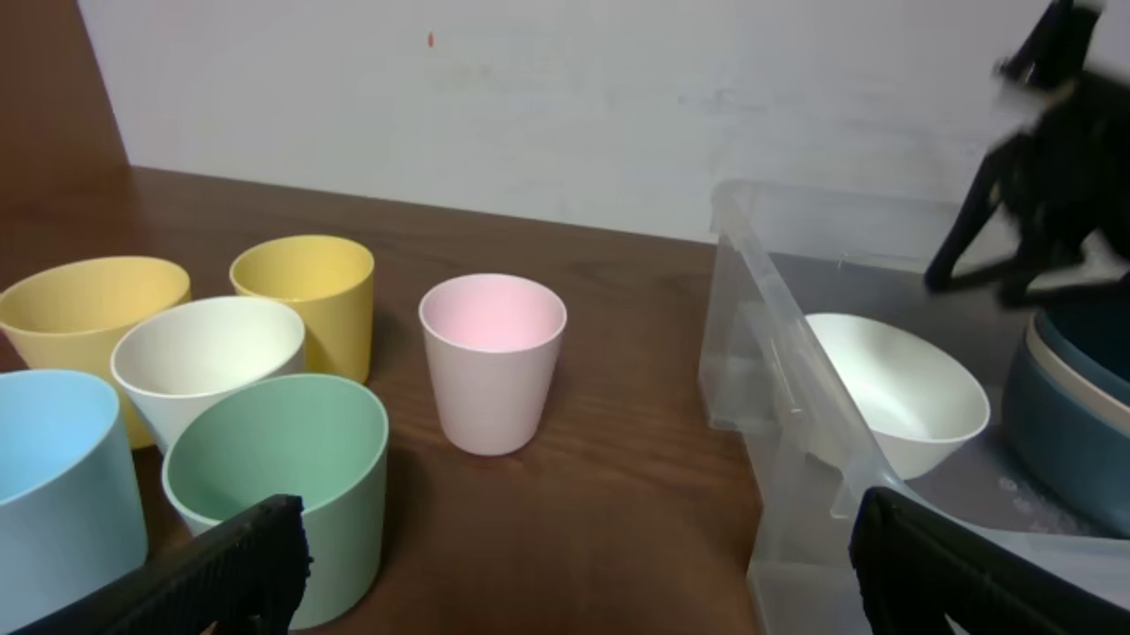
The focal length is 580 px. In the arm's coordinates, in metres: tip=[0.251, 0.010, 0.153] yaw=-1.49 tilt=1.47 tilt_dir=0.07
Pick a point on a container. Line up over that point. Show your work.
Container: pixel (825, 253)
Spot straight below the gripper: below the image
Gap right in the image ≈ 0.176 m
Gap up in the image ≈ 0.280 m
Image right, in the arm's axes = (cos(yaw), sin(yaw)) = (cos(-1.49), sin(-1.49)) = (0.081, -0.997)
Image up, in the arm's axes = (-sin(yaw), cos(yaw)) = (0.997, 0.081)
Move = gap right × image right + gap up × image up = 0.176 × (0.081, -0.997) + 0.280 × (0.997, 0.081) = (0.293, -0.153) m
Goal = tip + move = (0.251, 0.010) + (0.293, -0.153) = (0.544, -0.143) m
Length of the move = √(0.293² + (-0.153)²) = 0.331 m
Lined up before moving (within 0.02 m)? 0.331 ≥ 0.02, so no
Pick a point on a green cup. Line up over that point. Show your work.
Green cup: pixel (288, 438)
Spot straight below the gripper: below the image
Gap right in the image ≈ -0.111 m
Gap up in the image ≈ 0.123 m
Image right, in the arm's axes = (cos(yaw), sin(yaw)) = (cos(-1.49), sin(-1.49)) = (0.081, -0.997)
Image up, in the arm's axes = (-sin(yaw), cos(yaw)) = (0.997, 0.081)
Move = gap right × image right + gap up × image up = -0.111 × (0.081, -0.997) + 0.123 × (0.997, 0.081) = (0.114, 0.121) m
Goal = tip + move = (0.251, 0.010) + (0.114, 0.121) = (0.365, 0.131) m
Length of the move = √(0.114² + 0.121²) = 0.166 m
Lined up before moving (within 0.02 m)? 0.166 ≥ 0.02, so no
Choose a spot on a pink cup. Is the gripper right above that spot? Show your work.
Pink cup: pixel (491, 316)
Spot straight below the gripper: below the image
Gap right in the image ≈ -0.034 m
Gap up in the image ≈ 0.227 m
Image right, in the arm's axes = (cos(yaw), sin(yaw)) = (cos(-1.49), sin(-1.49)) = (0.081, -0.997)
Image up, in the arm's axes = (-sin(yaw), cos(yaw)) = (0.997, 0.081)
Move = gap right × image right + gap up × image up = -0.034 × (0.081, -0.997) + 0.227 × (0.997, 0.081) = (0.224, 0.052) m
Goal = tip + move = (0.251, 0.010) + (0.224, 0.052) = (0.475, 0.062) m
Length of the move = √(0.224² + 0.052²) = 0.230 m
Lined up (within 0.02 m)? 0.230 ≥ 0.02, so no
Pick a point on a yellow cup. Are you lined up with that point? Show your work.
Yellow cup: pixel (73, 307)
Spot straight below the gripper: below the image
Gap right in the image ≈ -0.254 m
Gap up in the image ≈ 0.195 m
Image right, in the arm's axes = (cos(yaw), sin(yaw)) = (cos(-1.49), sin(-1.49)) = (0.081, -0.997)
Image up, in the arm's axes = (-sin(yaw), cos(yaw)) = (0.997, 0.081)
Move = gap right × image right + gap up × image up = -0.254 × (0.081, -0.997) + 0.195 × (0.997, 0.081) = (0.174, 0.269) m
Goal = tip + move = (0.251, 0.010) + (0.174, 0.269) = (0.425, 0.279) m
Length of the move = √(0.174² + 0.269²) = 0.320 m
Lined up (within 0.02 m)? 0.320 ≥ 0.02, so no
